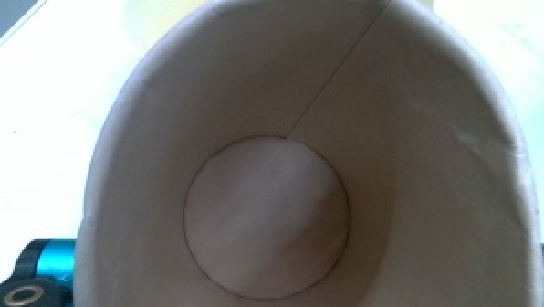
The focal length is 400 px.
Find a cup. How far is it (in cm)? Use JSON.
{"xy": [291, 223], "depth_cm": 17.0}
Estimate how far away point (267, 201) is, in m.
0.171
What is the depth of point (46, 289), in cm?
7.0
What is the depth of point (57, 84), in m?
0.392
